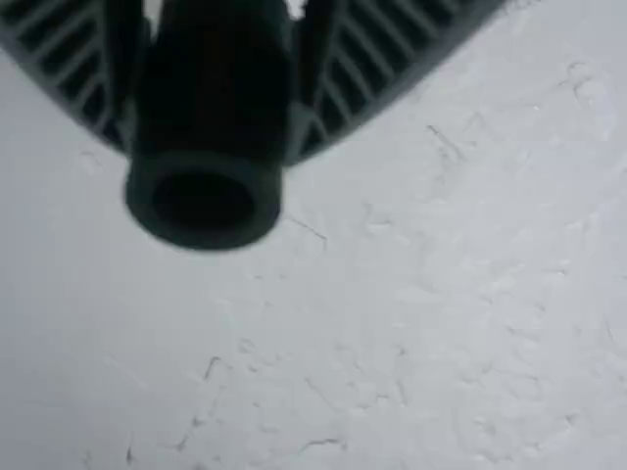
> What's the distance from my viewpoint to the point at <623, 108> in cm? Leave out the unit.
19.9
